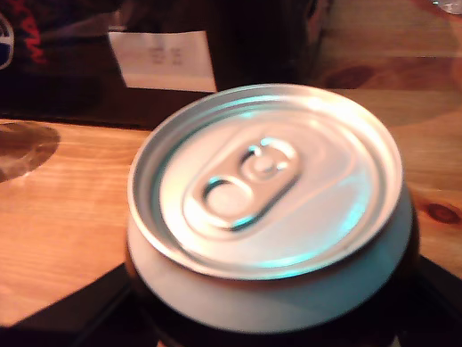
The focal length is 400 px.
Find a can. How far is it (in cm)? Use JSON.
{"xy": [274, 237], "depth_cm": 7.0}
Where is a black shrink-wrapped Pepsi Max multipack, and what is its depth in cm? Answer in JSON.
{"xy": [109, 35], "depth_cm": 23.6}
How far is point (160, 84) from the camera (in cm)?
24.9
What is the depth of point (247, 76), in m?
0.235
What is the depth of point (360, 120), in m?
0.087
